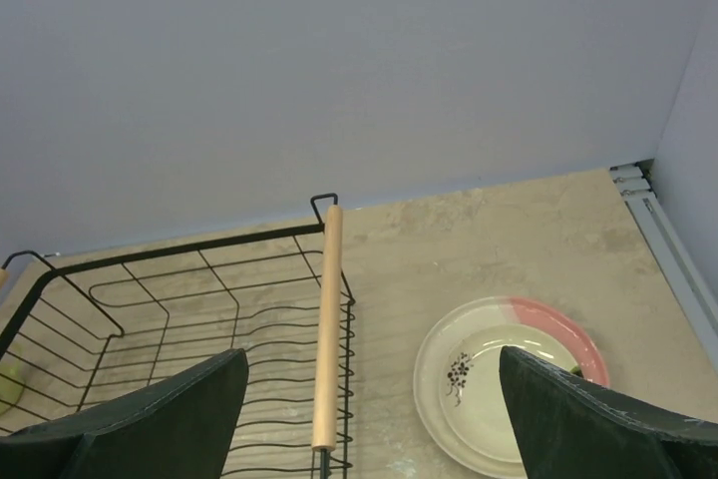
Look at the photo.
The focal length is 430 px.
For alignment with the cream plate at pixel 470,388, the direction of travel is right.
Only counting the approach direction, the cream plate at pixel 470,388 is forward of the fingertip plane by 7.0in.
